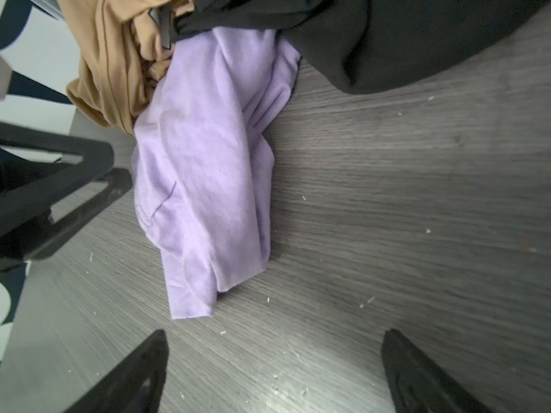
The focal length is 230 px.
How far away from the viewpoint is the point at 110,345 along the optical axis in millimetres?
234

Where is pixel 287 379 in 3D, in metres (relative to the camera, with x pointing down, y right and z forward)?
(0.090, 0.007, 0.127)

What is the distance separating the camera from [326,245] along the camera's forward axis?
0.130 m

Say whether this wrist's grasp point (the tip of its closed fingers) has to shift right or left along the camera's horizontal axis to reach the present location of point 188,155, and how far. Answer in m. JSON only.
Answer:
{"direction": "left", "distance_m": 0.050}

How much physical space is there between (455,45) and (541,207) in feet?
0.233

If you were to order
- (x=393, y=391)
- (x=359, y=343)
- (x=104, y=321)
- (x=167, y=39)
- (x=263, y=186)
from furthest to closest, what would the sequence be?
1. (x=104, y=321)
2. (x=167, y=39)
3. (x=263, y=186)
4. (x=359, y=343)
5. (x=393, y=391)

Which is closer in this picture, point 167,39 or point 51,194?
point 51,194

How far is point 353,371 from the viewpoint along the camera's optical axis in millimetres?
110

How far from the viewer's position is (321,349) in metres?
0.120

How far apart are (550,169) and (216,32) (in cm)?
16.9

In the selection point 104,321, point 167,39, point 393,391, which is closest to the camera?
point 393,391

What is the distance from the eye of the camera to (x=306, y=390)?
12.0 cm

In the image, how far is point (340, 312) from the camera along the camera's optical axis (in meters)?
0.119

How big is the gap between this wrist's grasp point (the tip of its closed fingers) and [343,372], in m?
0.045

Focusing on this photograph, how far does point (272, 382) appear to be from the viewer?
0.432ft

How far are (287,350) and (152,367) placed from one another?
0.245 ft

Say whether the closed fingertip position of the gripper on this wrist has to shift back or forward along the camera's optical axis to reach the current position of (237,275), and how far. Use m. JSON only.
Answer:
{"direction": "forward", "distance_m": 0.035}

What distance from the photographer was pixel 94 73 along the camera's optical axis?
200 mm

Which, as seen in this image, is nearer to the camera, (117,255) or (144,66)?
(144,66)

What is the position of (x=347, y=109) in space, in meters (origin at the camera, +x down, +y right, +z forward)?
(-0.055, 0.043, 0.138)

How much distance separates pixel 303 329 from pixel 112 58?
232mm

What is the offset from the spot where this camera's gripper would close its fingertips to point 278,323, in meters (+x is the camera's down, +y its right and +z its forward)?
(0.014, 0.001, 0.043)

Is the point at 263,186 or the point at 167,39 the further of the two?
the point at 167,39

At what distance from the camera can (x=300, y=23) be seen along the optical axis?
0.129 meters

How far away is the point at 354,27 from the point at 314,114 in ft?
0.153

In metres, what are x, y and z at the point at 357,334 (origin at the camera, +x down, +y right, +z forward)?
(0.059, 0.040, 0.112)

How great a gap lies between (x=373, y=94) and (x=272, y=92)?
2.51 inches
